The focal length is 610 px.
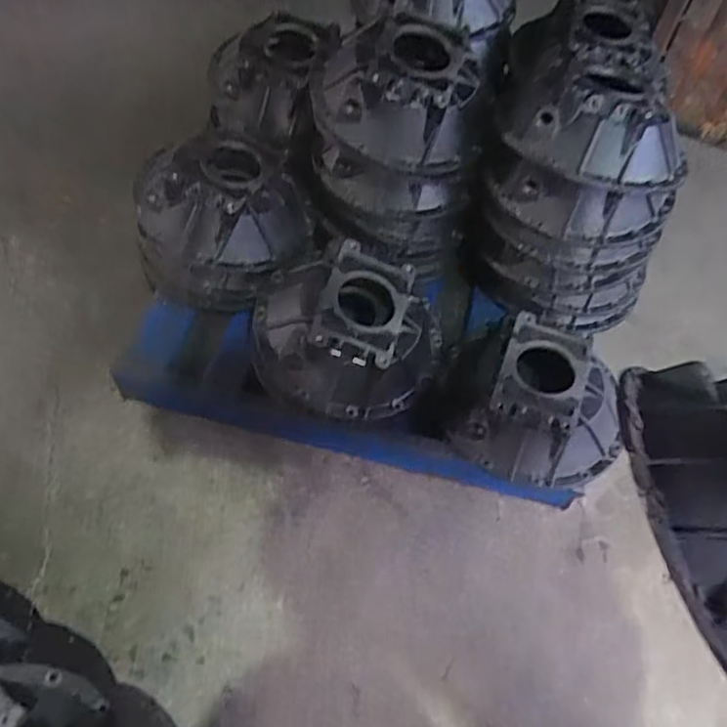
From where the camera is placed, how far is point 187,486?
49.50 inches

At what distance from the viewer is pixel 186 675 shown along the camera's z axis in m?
1.04

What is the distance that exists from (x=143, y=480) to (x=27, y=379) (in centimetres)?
34.8

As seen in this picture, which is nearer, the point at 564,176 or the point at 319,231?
the point at 564,176

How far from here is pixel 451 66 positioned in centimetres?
124.6

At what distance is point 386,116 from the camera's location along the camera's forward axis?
112.6cm

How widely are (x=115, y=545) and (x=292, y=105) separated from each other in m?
0.99

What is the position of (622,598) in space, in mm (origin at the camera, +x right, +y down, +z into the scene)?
(505, 458, 1188)

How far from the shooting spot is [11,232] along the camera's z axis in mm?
1462

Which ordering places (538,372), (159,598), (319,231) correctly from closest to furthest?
(159,598) < (538,372) < (319,231)

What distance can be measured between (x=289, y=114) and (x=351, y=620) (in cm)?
107.9

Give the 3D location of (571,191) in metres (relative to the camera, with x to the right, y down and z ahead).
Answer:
(0.391, -0.325, 1.150)

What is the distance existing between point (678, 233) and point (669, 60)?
870 mm

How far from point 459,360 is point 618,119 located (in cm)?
54.8

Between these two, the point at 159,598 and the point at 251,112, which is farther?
the point at 251,112

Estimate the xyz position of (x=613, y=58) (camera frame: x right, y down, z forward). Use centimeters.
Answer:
(56.7, -69.3, 138.5)

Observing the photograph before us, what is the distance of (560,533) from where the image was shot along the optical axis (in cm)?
126.2

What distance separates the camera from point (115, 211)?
1575 millimetres

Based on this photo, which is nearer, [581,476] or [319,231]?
[581,476]

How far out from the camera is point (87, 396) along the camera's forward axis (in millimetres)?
1310

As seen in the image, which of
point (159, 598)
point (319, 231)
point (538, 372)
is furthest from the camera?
point (319, 231)

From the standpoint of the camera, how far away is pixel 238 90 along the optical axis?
1340 mm

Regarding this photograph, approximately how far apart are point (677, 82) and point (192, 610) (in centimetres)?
221.5
